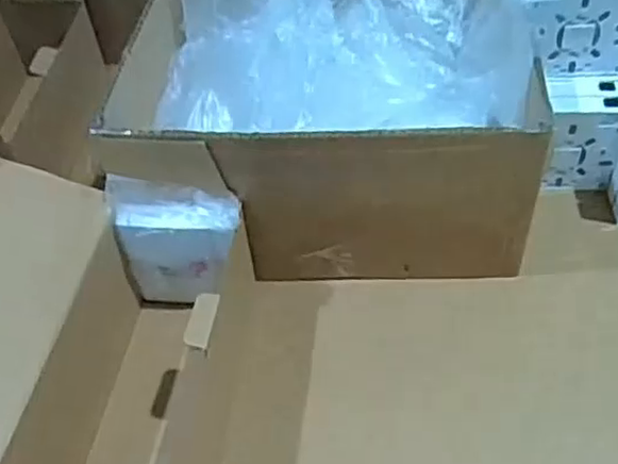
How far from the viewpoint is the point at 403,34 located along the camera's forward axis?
0.63 m

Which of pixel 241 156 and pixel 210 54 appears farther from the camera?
pixel 210 54

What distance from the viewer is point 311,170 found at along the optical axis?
0.49 meters

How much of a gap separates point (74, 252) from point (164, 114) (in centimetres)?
13.5

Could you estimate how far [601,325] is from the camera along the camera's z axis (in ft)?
1.74

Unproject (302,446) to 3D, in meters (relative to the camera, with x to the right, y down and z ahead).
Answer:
(-0.004, 0.143, 0.472)

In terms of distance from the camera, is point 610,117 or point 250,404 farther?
point 610,117

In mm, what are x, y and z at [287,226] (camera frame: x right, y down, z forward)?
(-16, -4, 531)

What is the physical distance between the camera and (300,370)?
1.684 ft

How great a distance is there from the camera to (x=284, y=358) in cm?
52.2

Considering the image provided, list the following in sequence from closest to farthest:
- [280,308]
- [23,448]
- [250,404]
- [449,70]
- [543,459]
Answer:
[23,448] < [543,459] < [250,404] < [280,308] < [449,70]

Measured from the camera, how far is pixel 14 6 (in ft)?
2.46

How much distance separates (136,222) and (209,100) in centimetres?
10.6

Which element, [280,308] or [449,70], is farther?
[449,70]

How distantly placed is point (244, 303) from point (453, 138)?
211mm

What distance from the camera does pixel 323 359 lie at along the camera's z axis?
0.52 meters

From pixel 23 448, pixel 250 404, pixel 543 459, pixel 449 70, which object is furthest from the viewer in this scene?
pixel 449 70

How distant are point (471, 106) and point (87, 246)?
312mm

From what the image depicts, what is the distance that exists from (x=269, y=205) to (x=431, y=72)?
20.3 cm

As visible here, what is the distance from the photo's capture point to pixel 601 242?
1.912 feet

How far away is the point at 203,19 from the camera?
61.8 centimetres

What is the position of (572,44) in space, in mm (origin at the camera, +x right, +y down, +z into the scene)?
(215, -153, 571)

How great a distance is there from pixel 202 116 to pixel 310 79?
8.8cm
